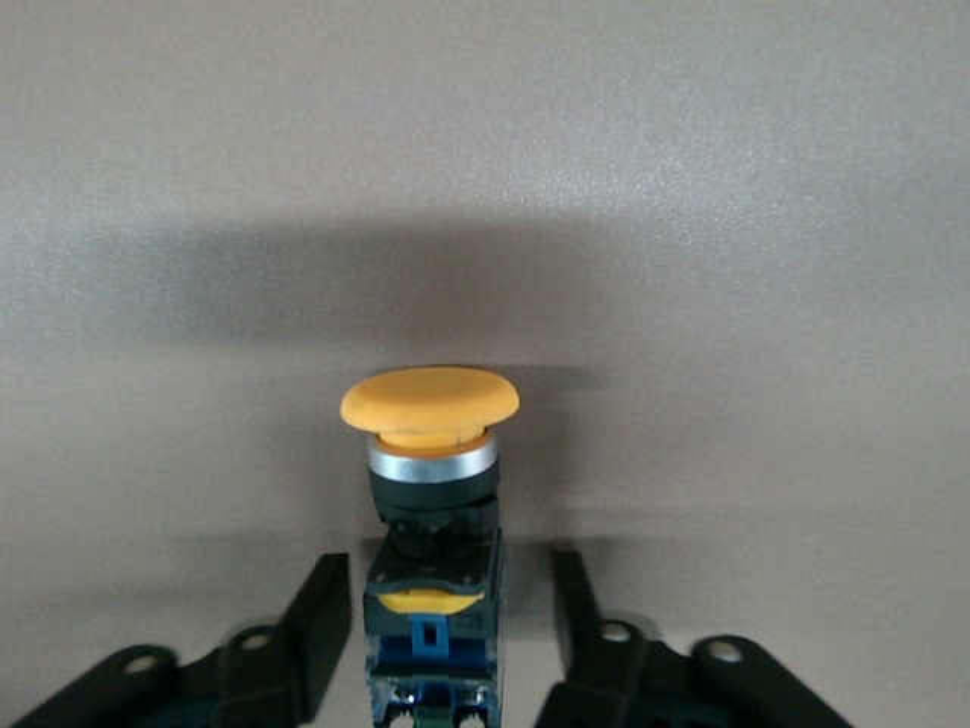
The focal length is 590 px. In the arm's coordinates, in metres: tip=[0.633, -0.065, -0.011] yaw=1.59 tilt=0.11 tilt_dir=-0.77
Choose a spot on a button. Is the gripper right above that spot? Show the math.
Button: at (432, 439)
Where the gripper would land: (449, 580)
Error right in the picture: about 0.001 m
Error up in the picture: about 0.050 m
Picture right, in the arm's axes = (cos(yaw), sin(yaw)) = (cos(1.59), sin(1.59)) = (-0.019, 1.000)
Picture up, in the arm's axes = (-sin(yaw), cos(yaw)) = (-1.000, -0.019)
Move = error right * picture right + error up * picture up = 0.001 * (-0.019, 1.000) + 0.050 * (-1.000, -0.019) = (-0.050, 0.000) m
Target = tip + move = (0.633, -0.065) + (-0.050, 0.000) = (0.583, -0.065) m
Distance to move = sqrt((-0.050)^2 + 0.000^2) = 0.050 m
Lined up (within 0.02 m)? 0.050 >= 0.02, so no
